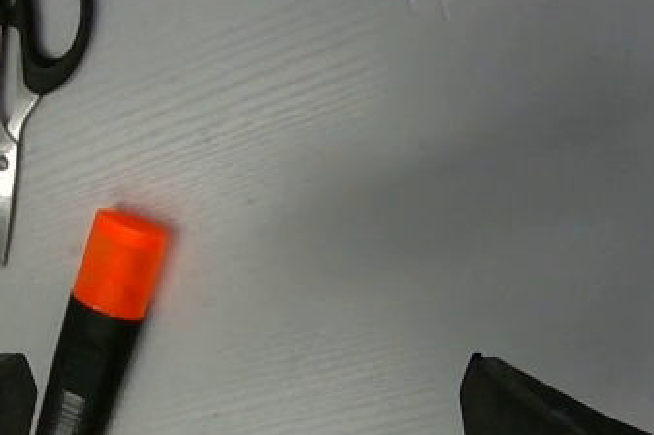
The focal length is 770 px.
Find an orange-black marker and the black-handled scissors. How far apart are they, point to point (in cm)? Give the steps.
Orange-black marker: pixel (125, 249), depth ≈ 25.7 cm
Black-handled scissors: pixel (12, 6), depth ≈ 25.9 cm
Offset in the image plane ≈ 9.1 cm
Depth offset = 25.9 − 25.7 = 0.2 cm
Distance = √(offset in the image plane² + depth offset²) = √(9.1² + 0.2²) = 9.1 cm
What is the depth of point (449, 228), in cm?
24.9
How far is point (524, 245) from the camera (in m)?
0.24
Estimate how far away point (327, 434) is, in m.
0.27
